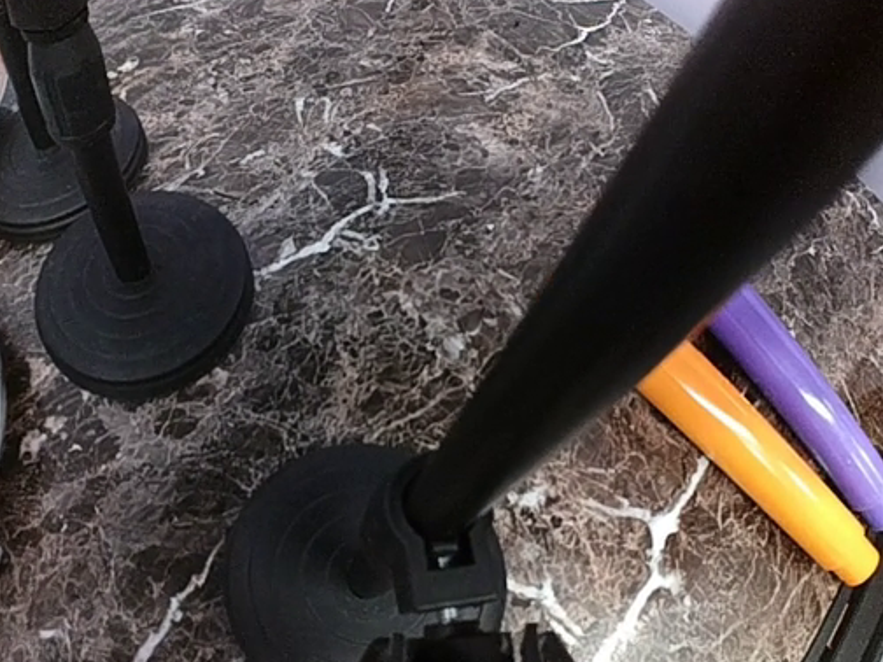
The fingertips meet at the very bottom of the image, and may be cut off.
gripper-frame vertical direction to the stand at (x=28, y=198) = up
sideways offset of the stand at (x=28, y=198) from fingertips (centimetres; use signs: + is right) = -22.3
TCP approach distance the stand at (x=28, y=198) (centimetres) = 19.7
